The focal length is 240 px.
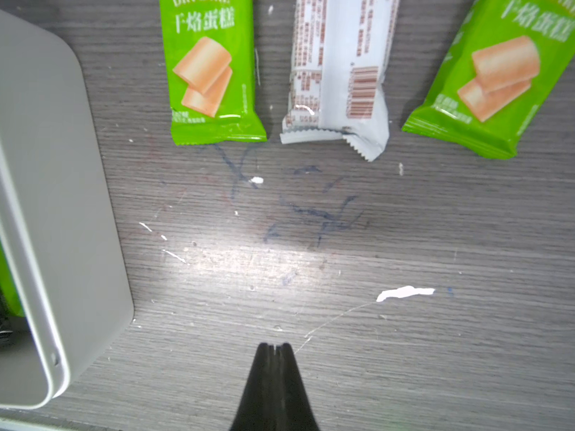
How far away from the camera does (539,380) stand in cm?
15.7

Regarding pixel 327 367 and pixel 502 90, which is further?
pixel 327 367

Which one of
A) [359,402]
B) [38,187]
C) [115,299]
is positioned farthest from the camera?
[359,402]

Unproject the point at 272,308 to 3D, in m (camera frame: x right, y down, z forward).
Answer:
(-0.010, 0.059, 0.162)

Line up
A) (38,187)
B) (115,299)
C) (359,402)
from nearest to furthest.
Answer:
(38,187), (115,299), (359,402)

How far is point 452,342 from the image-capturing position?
156 millimetres

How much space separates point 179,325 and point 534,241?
0.227 m

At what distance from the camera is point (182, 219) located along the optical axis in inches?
6.04

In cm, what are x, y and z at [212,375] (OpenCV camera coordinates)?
(-5.7, 11.3, 18.1)

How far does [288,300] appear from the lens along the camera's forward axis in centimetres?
16.0

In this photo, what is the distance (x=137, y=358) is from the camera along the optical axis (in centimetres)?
18.5

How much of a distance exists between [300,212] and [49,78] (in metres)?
0.140

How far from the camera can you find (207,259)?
0.158 metres

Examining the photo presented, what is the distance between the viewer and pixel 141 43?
0.428 feet

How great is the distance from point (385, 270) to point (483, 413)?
0.398 feet

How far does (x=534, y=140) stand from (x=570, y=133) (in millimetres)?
16

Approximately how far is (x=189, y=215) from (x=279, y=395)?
0.113 metres

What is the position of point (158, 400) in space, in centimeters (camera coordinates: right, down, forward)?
(-10.5, 14.0, 19.3)

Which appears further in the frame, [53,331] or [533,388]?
[533,388]

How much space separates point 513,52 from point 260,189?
0.130 meters

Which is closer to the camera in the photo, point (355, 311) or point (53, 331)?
point (53, 331)

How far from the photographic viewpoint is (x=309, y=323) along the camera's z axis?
0.163 m

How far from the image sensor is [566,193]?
0.425 ft
